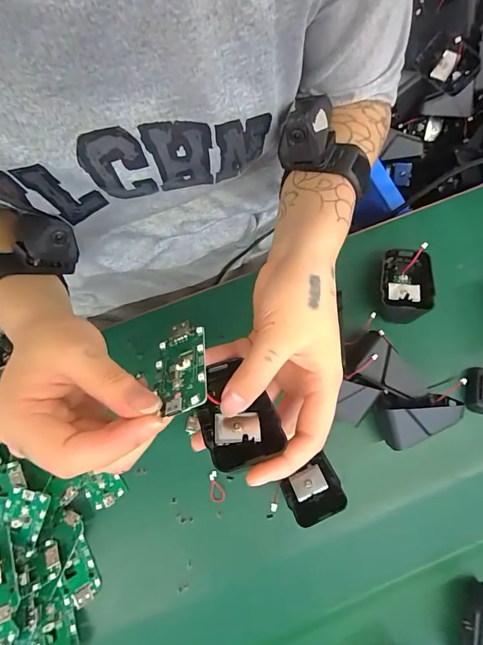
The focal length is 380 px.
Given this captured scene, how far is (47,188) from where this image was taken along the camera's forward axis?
259mm

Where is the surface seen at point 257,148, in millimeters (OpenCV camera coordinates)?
(12, -134, 294)

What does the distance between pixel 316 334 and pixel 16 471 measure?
0.880 feet

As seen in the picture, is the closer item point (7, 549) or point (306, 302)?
point (306, 302)

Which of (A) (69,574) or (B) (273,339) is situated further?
(A) (69,574)

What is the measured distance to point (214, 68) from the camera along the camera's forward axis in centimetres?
21.7

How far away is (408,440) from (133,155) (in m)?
0.305

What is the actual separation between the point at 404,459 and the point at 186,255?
0.305 m

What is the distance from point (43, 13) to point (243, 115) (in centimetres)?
12.1

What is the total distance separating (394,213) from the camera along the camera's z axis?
428 millimetres

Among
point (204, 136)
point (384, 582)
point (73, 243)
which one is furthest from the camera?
point (384, 582)

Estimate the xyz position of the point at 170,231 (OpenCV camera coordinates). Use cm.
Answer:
(-6.8, -8.8, 36.8)

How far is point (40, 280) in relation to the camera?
0.295 meters

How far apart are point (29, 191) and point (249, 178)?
8.05 inches

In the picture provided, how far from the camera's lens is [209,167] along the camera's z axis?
28.9 cm

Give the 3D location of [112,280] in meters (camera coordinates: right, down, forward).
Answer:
(-0.148, -0.049, 0.437)

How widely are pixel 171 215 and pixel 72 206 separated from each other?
0.313 feet

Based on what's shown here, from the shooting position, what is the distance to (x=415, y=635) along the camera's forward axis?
0.333 meters

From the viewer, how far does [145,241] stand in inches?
15.19

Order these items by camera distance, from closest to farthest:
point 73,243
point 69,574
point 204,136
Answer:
point 204,136 < point 73,243 < point 69,574

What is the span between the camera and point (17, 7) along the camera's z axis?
0.163 meters

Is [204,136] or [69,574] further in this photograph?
[69,574]

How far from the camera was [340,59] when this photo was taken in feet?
0.894
